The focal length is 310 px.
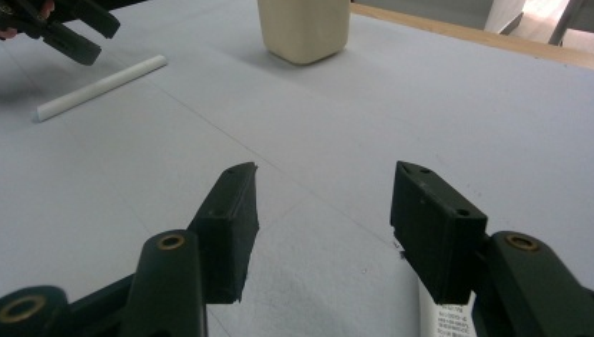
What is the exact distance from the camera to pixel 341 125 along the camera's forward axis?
0.848 feet

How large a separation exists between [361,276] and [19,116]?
34.6 cm

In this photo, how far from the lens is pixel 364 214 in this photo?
7.57 inches

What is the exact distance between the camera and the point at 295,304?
0.507 ft

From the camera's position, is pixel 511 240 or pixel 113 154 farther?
pixel 113 154

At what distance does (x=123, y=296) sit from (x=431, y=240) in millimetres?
71

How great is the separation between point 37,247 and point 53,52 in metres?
0.340

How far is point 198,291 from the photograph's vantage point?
0.054m

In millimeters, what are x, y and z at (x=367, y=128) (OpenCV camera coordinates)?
(57, -33, 254)

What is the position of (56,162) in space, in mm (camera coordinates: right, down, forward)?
(-191, -5, 245)

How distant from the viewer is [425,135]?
0.243m

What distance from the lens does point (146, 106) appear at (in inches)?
11.76

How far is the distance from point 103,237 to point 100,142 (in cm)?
10.6

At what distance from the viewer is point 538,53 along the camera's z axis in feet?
1.177

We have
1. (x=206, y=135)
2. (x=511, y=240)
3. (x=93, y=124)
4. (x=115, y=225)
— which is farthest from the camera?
(x=93, y=124)

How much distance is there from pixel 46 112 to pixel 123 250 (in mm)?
195

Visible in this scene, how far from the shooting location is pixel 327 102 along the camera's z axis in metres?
0.285

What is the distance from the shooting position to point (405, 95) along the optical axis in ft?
0.939

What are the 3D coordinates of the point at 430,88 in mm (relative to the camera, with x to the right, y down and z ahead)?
(126, -76, 293)

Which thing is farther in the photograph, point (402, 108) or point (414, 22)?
point (414, 22)

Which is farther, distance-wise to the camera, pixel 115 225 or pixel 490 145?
pixel 490 145

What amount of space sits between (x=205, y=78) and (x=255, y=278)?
0.794 feet

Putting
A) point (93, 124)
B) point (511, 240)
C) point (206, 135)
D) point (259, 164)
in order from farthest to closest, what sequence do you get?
point (93, 124)
point (206, 135)
point (259, 164)
point (511, 240)
